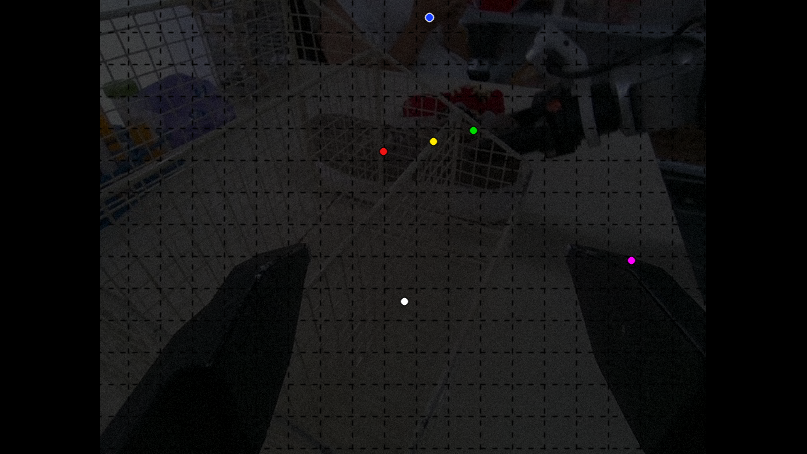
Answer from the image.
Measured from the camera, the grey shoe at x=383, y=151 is 36.8 cm away.
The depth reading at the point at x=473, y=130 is 31.8 cm.
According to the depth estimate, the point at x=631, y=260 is 7.9 cm from the camera.
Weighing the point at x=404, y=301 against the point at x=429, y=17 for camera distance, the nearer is the point at x=404, y=301.
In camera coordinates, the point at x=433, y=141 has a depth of 25.2 cm.
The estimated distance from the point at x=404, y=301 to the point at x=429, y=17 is 83.5 cm.
